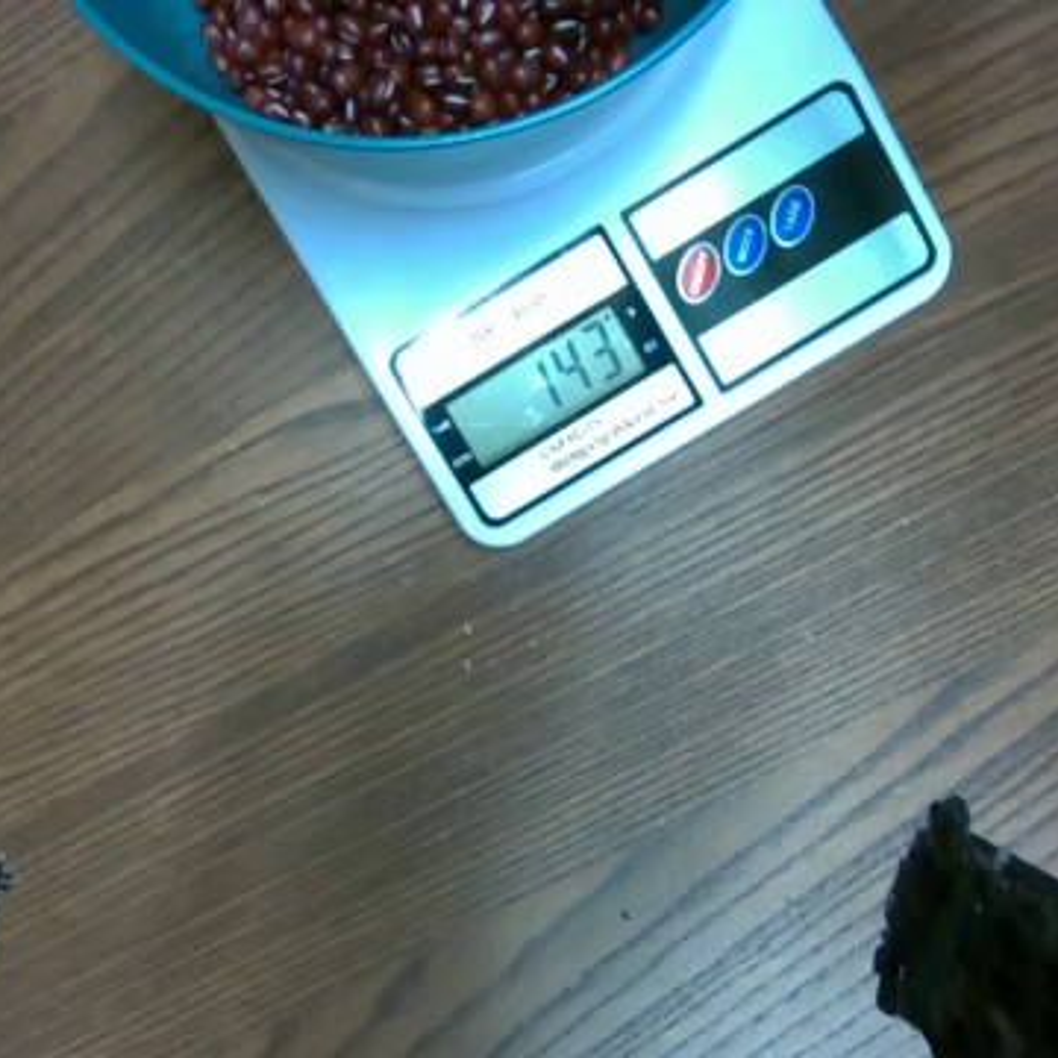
In camera terms, the target is the display located at (x=559, y=380): what left/right, up/down and forward/back move should the white scale located at (x=580, y=304) make to get there? Answer: 0.5 cm to the left, 2.0 cm down, 0.3 cm forward
In the robot's view, is the display located at (x=559, y=380) narrower than 4.1 cm? Reply YES or NO. Answer: YES
